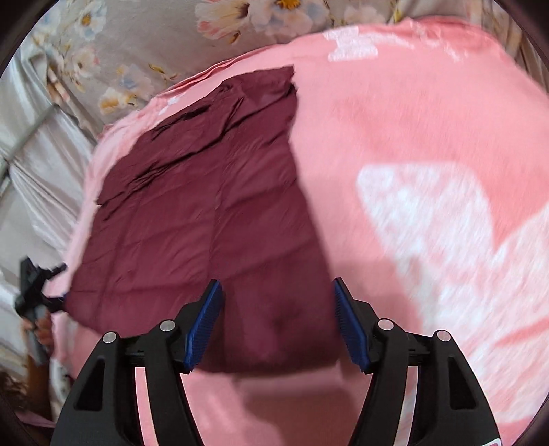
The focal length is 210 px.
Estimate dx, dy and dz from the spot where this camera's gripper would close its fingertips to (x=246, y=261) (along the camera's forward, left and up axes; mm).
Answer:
(7, 20, 16)

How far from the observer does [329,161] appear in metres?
0.173

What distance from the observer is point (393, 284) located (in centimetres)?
10.7

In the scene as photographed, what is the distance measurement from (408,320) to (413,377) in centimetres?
3.4

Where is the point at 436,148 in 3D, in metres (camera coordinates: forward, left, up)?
(0.133, -0.138, 0.070)

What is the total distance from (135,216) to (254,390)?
25.1cm

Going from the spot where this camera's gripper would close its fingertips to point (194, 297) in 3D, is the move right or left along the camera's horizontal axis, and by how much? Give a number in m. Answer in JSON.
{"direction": "left", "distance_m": 0.058}

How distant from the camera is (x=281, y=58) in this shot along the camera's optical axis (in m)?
0.386

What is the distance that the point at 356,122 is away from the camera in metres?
0.186

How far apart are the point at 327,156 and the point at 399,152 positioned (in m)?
0.065

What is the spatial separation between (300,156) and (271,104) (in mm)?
117

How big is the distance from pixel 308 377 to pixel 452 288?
0.098m

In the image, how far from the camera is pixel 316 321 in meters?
0.104

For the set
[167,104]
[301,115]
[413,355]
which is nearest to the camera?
[413,355]

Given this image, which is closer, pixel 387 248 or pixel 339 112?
pixel 387 248

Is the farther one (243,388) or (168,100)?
(168,100)

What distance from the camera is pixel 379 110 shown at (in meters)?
0.183

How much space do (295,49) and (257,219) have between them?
1.668ft

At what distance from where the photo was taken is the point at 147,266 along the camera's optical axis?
0.174 metres

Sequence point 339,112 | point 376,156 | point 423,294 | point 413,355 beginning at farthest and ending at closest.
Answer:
point 339,112
point 376,156
point 423,294
point 413,355

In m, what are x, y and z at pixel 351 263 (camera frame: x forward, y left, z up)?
(0.124, -0.047, -0.020)

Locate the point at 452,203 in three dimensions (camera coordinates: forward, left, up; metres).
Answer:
(0.109, -0.123, 0.018)

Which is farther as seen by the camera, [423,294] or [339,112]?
[339,112]

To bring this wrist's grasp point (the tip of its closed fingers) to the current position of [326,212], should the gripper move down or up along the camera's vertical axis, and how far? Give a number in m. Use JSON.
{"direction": "up", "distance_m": 0.049}

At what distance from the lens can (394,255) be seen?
0.115 m

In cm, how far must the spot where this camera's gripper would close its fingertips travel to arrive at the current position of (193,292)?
6.1

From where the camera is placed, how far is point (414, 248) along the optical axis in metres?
0.111
